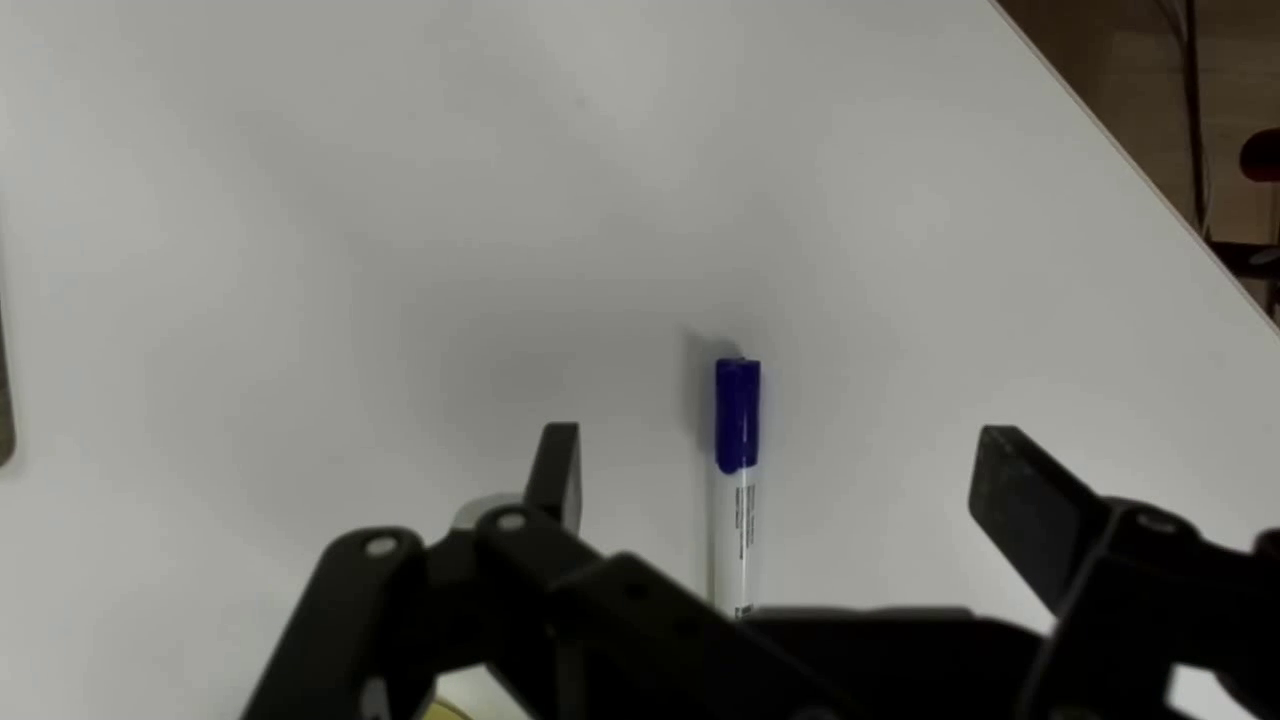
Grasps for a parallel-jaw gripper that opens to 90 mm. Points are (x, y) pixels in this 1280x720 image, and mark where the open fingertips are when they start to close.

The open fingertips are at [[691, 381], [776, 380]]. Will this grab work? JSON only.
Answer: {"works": true}

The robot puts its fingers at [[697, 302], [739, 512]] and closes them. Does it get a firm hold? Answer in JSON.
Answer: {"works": false, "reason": "blocked"}

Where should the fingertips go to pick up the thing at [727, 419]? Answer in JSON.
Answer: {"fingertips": [[684, 411], [782, 409]]}

